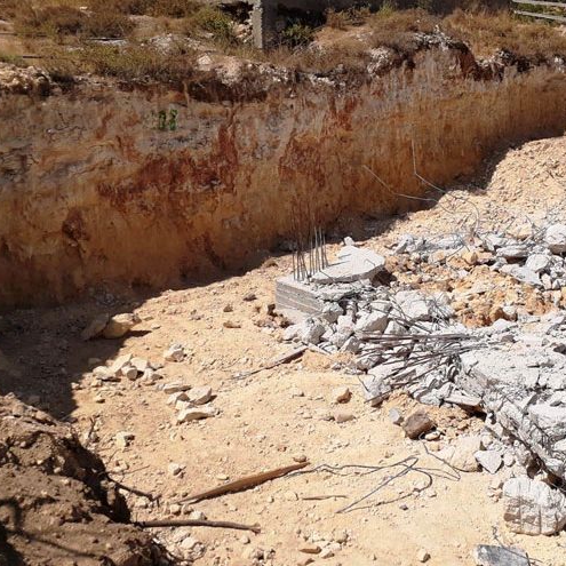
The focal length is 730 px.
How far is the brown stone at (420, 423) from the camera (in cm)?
685.9
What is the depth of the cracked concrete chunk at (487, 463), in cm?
639.8
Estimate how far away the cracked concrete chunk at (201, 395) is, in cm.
742.2
